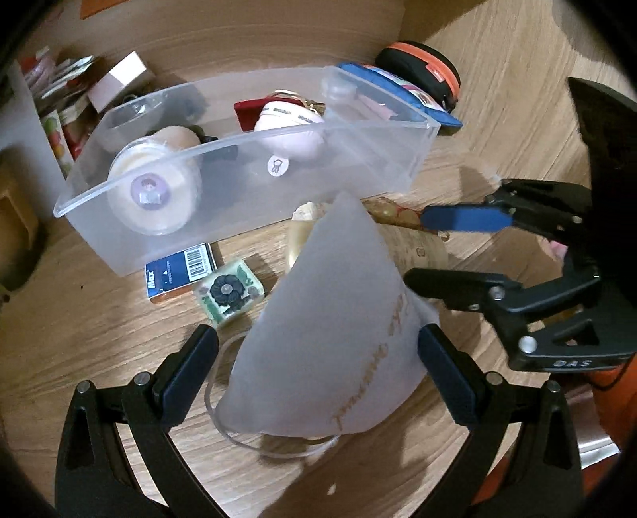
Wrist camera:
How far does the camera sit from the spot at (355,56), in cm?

Roughly 32.4 centimeters.

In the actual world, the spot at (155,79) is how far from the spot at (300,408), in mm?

I get 381 millimeters.

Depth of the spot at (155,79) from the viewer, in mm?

203 millimeters from the camera.

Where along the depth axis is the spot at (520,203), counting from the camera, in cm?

The camera is 11.0 centimeters from the spot at (520,203).

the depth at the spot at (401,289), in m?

0.095 meters, roughly.

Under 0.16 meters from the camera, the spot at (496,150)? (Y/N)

N

